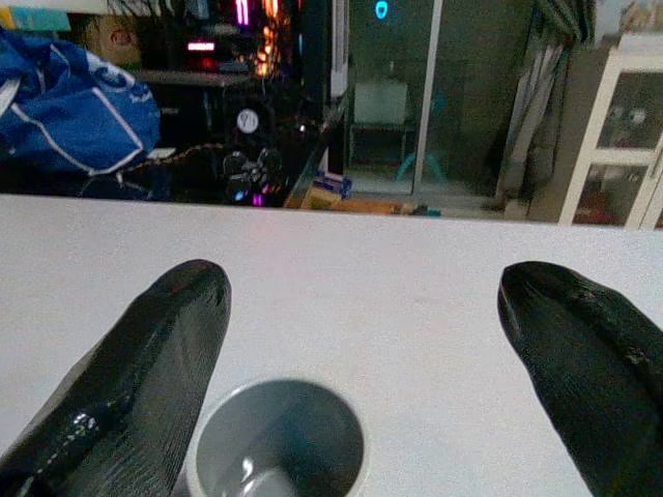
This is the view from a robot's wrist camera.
the point at <330, 411> depth estimate (millimeters):
218
the point at <330, 61> depth value (millimeters):
1125
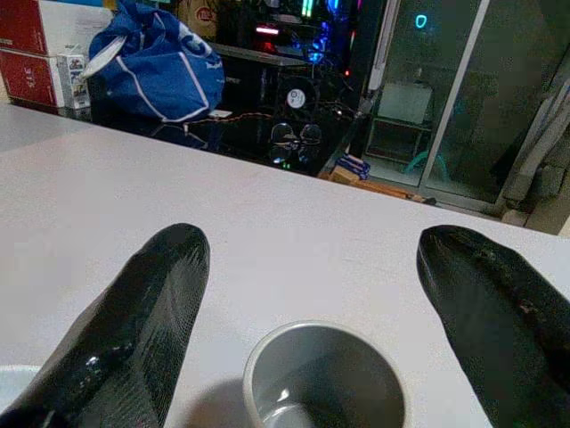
the point at <157, 115> depth estimate (millimeters):
802
the point at <391, 21> depth value (millimeters):
1180
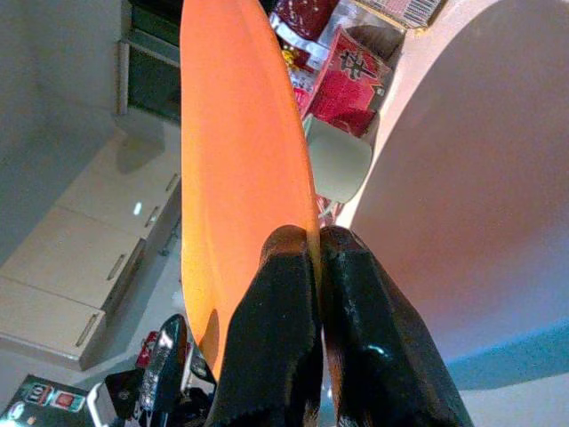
the point at <520, 130> depth estimate (millimeters):
166
the point at <440, 26> depth value (millimeters):
333
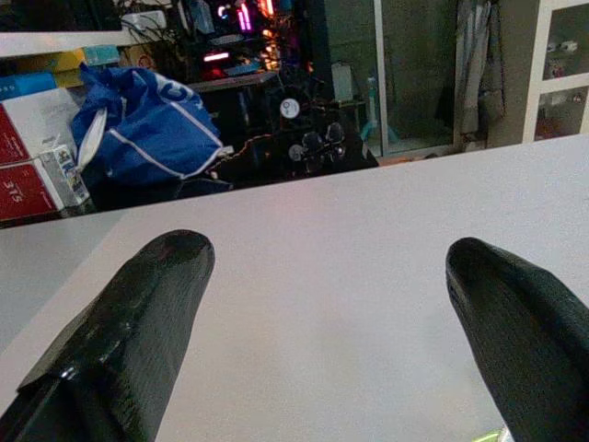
the point at <110, 51> depth estimate (millimeters):
844
the point at <35, 88> depth value (millimeters):
713
